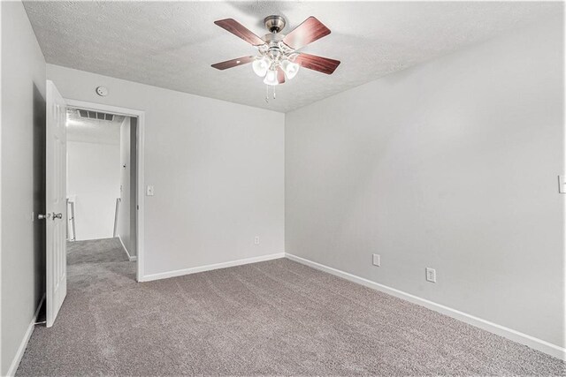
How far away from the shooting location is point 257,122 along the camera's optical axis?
434 cm

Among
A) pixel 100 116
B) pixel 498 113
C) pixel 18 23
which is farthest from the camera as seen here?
pixel 100 116

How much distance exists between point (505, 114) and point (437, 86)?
63 cm

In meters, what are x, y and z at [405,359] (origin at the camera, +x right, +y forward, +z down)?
(0.81, 1.90, 1.13)

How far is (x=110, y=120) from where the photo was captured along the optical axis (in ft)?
16.7

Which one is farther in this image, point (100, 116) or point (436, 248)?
point (100, 116)

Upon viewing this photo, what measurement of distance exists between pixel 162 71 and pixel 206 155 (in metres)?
1.18

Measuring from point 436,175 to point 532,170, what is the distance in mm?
695

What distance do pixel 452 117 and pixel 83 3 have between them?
9.54 ft

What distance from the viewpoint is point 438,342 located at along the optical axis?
211 cm

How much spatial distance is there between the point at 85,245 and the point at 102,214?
6.90 ft

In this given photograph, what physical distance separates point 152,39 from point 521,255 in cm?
328

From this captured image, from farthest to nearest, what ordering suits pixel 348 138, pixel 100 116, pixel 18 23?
pixel 100 116 > pixel 348 138 > pixel 18 23

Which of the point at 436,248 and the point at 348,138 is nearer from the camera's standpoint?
the point at 436,248

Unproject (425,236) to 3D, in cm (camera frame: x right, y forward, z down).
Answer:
(135, 274, 45)

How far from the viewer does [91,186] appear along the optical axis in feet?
24.0

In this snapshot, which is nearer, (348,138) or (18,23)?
(18,23)

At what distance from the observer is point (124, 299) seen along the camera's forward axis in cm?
288

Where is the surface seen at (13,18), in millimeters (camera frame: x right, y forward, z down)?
(-1648, 1767, -1039)

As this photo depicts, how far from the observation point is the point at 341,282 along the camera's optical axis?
11.1 ft

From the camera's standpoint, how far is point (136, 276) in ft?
11.6

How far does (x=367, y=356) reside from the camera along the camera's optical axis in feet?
6.37

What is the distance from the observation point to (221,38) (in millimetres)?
2303
